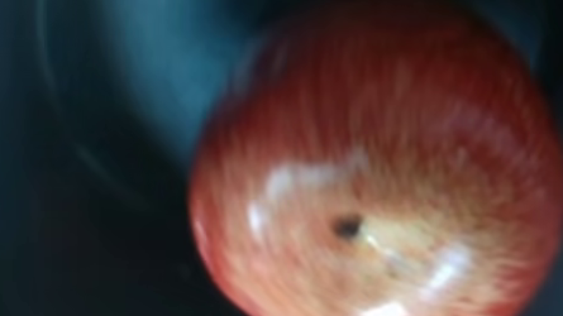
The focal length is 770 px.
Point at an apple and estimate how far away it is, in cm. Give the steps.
Pixel: (378, 190)
Endpoints: (234, 80), (540, 285)
Size in pixels = √((540 − 234)² + (285 − 80)²) = 368 px
Physical size ≈ 7.5 cm
Distance = focal length × physical size / size in pixels = 770 × 7.5 / 368 = 15.7 cm
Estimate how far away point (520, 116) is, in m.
0.148
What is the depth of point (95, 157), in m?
0.197
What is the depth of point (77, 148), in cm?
19.1
